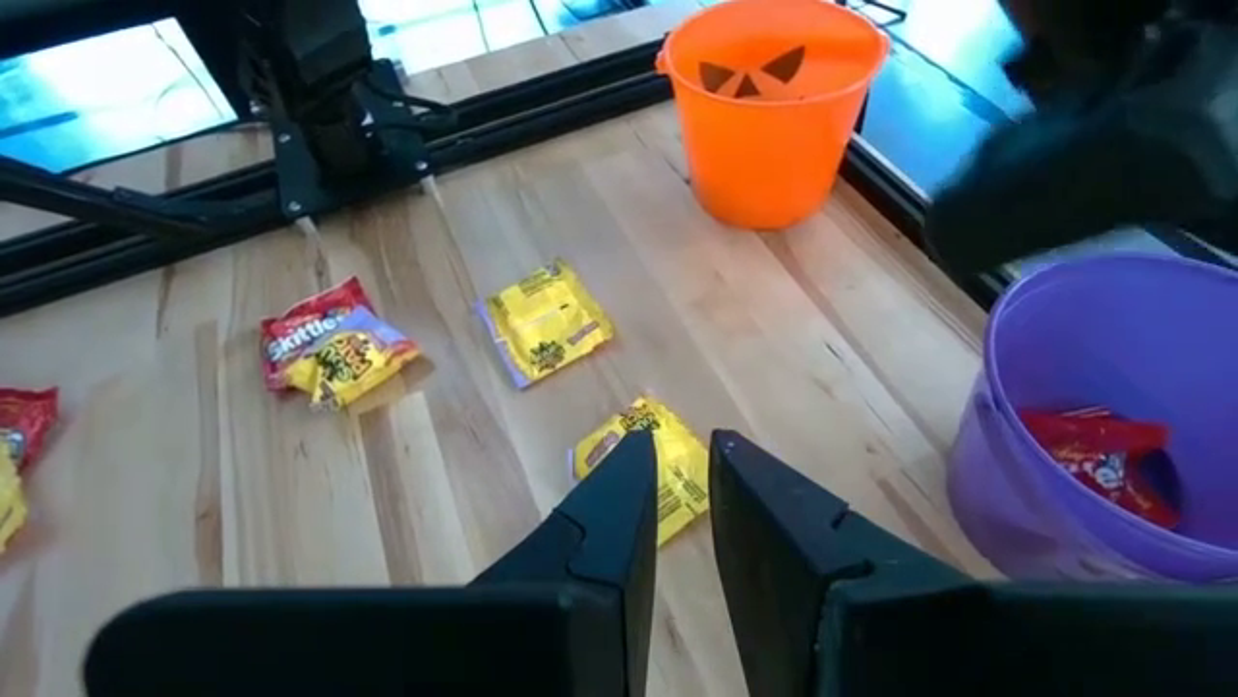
If a robot told to pick up whichever of the yellow packet seen at (548, 322) or the red packet seen at (28, 407) is on the left grabbed the wrong one, which did it grab?
Answer: the yellow packet
To push the yellow packet seen at (548, 322) toward the red packet seen at (28, 407), which side of the yellow packet seen at (548, 322) does my hand go on, right or left, from the camera's view?
Answer: right
